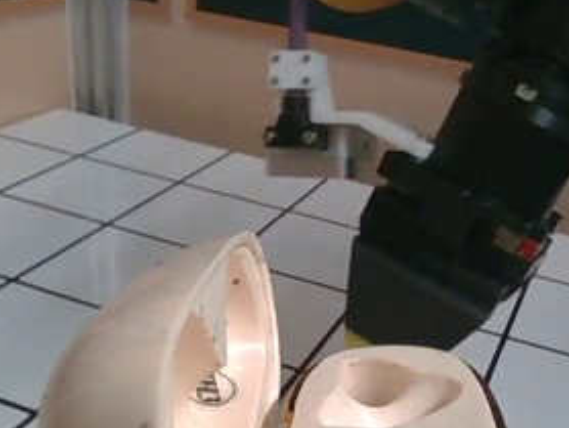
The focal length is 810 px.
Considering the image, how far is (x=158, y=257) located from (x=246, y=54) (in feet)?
1.003

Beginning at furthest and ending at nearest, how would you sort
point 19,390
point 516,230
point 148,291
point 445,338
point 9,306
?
point 9,306 > point 19,390 > point 445,338 > point 516,230 > point 148,291

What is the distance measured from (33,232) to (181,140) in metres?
0.229

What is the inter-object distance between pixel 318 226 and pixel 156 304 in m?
0.571

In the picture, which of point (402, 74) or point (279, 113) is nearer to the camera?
point (279, 113)

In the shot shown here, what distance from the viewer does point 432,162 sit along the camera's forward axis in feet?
1.050

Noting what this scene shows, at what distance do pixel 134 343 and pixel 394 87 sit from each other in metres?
0.710

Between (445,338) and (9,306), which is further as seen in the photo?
(9,306)

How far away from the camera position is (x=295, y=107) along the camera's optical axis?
341mm

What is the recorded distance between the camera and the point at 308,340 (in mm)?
488

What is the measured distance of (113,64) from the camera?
0.866m

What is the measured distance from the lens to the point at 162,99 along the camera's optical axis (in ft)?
2.856

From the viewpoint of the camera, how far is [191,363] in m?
0.077

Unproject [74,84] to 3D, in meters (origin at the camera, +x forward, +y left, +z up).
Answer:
(0.872, 0.212, 0.130)

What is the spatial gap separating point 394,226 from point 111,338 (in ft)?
0.813

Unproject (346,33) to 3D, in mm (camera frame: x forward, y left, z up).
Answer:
(763, -59, 165)

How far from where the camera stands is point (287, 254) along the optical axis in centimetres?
59.2

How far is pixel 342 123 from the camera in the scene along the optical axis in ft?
1.108

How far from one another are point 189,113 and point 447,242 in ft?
1.953

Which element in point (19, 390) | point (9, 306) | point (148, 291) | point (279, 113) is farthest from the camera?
point (9, 306)

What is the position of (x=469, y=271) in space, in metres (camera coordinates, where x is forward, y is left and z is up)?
(0.301, -0.070, -0.022)

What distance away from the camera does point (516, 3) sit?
12.14 inches

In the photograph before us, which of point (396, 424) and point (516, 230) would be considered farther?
point (516, 230)
